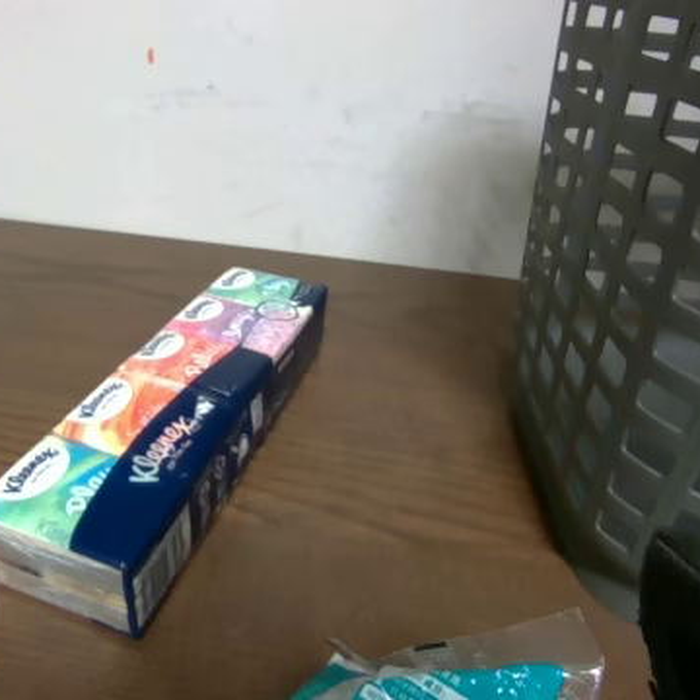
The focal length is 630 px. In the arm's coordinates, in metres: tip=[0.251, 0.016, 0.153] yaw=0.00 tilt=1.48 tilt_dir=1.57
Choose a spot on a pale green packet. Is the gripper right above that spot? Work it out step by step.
Pale green packet: pixel (537, 660)
Going straight down, the gripper lands: below the picture
Gap right in the picture ≈ 0.080 m
Gap up in the picture ≈ 0.045 m
Picture right, in the arm's axes = (cos(yaw), sin(yaw)) = (cos(0.00), sin(0.00)) = (1.000, 0.000)
Picture up, in the arm's axes = (-sin(yaw), cos(yaw)) = (0.000, 1.000)
Move = gap right × picture right + gap up × picture up = 0.080 × (1.000, 0.000) + 0.045 × (0.000, 1.000) = (0.080, 0.045) m
New position = tip + move = (0.251, 0.016) + (0.080, 0.045) = (0.331, 0.061) m
Distance to move = √(0.080² + 0.045²) = 0.092 m
Lined up (within 0.02 m)? 0.092 ≥ 0.02, so no
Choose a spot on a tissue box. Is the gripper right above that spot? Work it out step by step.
Tissue box: pixel (92, 518)
Going straight down, the gripper lands: below the picture
Gap right in the picture ≈ -0.069 m
Gap up in the picture ≈ 0.115 m
Picture right, in the arm's axes = (cos(yaw), sin(yaw)) = (cos(0.00), sin(0.00)) = (1.000, 0.000)
Picture up, in the arm's axes = (-sin(yaw), cos(yaw)) = (0.000, 1.000)
Move = gap right × picture right + gap up × picture up = -0.069 × (1.000, 0.000) + 0.115 × (0.000, 1.000) = (-0.069, 0.115) m
New position = tip + move = (0.251, 0.016) + (-0.069, 0.115) = (0.182, 0.131) m
Distance to move = √((-0.069)² + 0.115²) = 0.134 m
Lined up (within 0.02 m)? 0.134 ≥ 0.02, so no
